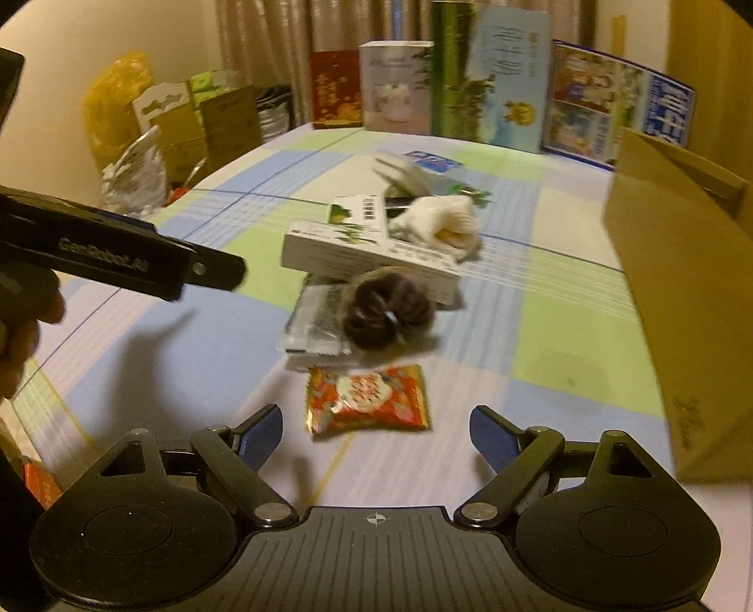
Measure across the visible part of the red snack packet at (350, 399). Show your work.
True span ≈ 6.6 cm
Edge pixels: (306, 401), (425, 397)
Apparent span = √((425 - 306)² + (401 - 397)²) = 119 px
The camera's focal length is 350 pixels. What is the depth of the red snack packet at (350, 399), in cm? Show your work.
Distance from the camera = focal length · true span / apparent span = 350 · 6.6 / 119 = 19.4 cm
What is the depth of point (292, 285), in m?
0.285
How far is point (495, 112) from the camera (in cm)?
50.4
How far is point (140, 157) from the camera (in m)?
0.868
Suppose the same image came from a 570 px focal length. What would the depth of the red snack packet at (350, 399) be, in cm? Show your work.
Distance from the camera = focal length · true span / apparent span = 570 · 6.6 / 119 = 31.6 cm
